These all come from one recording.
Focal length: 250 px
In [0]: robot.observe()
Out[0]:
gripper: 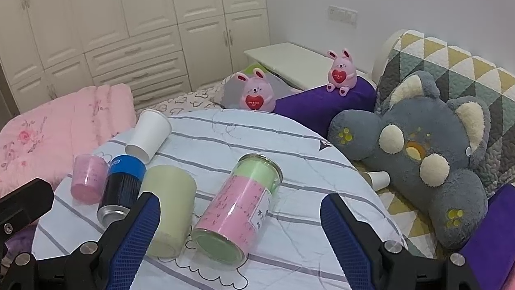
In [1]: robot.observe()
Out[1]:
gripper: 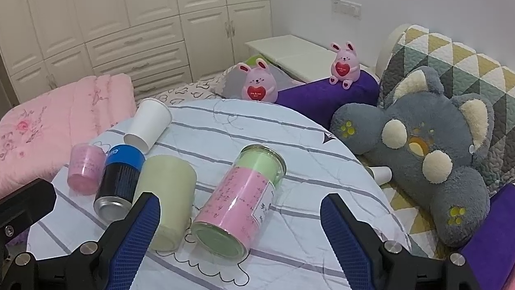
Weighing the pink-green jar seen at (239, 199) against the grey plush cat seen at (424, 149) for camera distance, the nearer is the pink-green jar.
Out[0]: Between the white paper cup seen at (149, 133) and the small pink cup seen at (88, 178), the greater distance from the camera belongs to the white paper cup.
